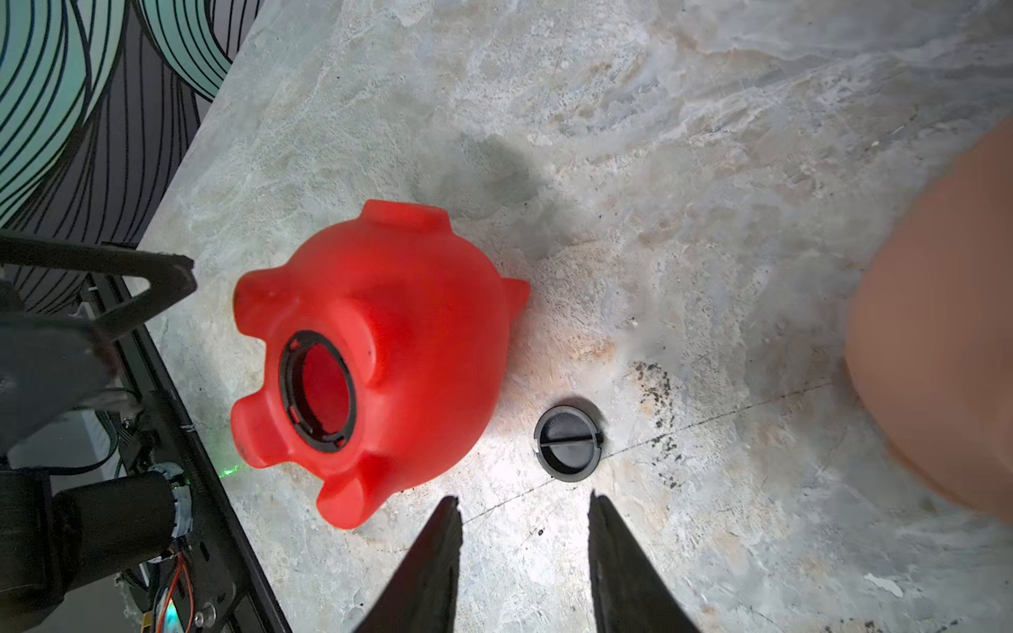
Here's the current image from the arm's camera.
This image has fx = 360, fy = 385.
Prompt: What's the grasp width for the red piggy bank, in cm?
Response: 10.3 cm

